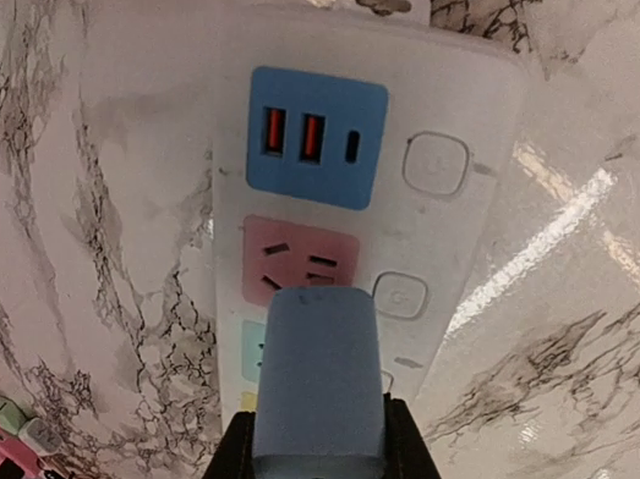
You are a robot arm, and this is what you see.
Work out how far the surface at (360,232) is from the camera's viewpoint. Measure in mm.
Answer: 114 millimeters.
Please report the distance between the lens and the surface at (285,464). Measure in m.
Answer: 0.075 meters.
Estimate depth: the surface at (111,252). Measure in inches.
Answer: 7.3 inches.
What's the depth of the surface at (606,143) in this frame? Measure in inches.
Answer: 4.4 inches.
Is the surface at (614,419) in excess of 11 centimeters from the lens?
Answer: Yes.
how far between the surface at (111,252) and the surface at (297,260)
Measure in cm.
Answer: 11.2 centimeters.
